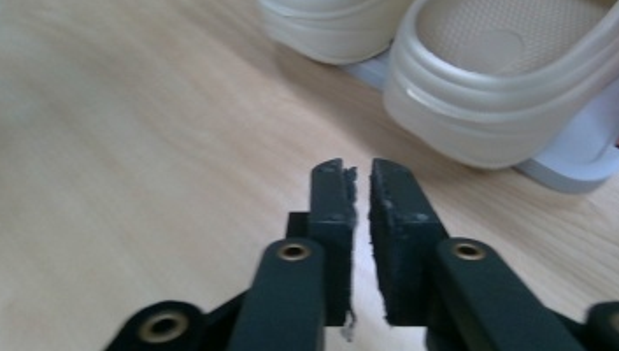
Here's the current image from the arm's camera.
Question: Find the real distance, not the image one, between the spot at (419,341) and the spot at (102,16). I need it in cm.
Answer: Approximately 32.4 centimetres.

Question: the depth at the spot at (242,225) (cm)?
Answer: Maybe 19.8 centimetres.

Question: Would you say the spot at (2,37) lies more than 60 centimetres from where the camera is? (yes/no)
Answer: no

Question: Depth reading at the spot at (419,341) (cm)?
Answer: Close to 15.9 centimetres.

